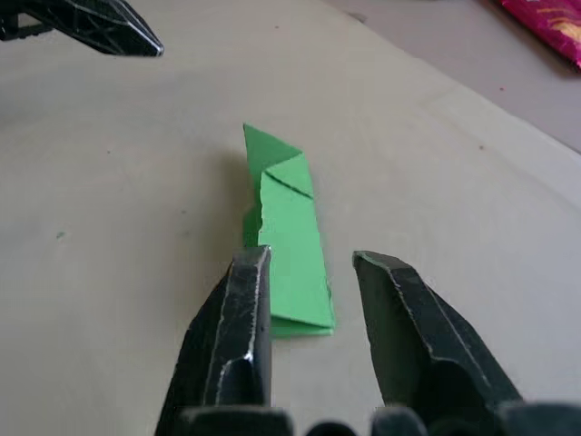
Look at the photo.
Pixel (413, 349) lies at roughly 65 mm from the camera.
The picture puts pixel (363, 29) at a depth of 358 mm.
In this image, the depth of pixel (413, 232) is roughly 214 mm.
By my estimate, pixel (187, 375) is 58 mm from the camera.
